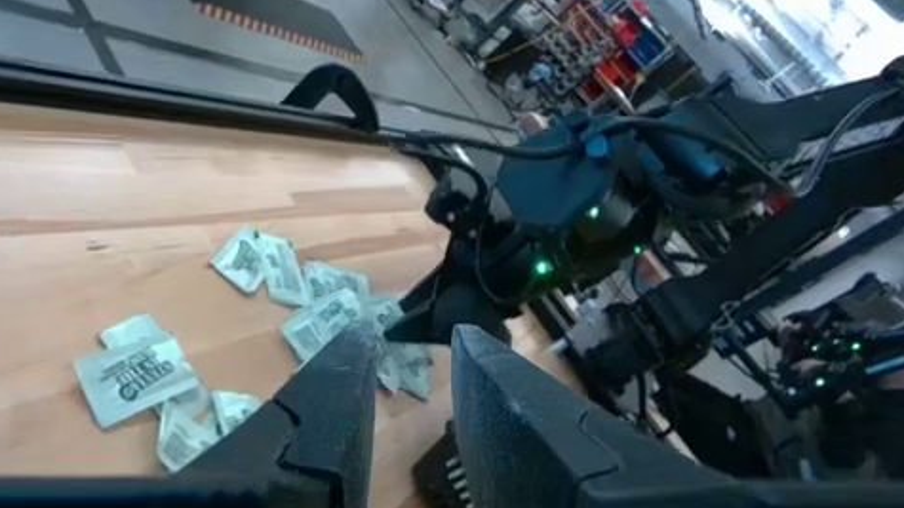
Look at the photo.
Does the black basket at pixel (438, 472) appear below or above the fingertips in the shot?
Below
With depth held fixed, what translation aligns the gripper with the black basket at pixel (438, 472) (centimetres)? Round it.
Right: 4 cm, down: 22 cm
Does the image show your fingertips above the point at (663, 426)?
Yes
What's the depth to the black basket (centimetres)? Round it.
41 cm
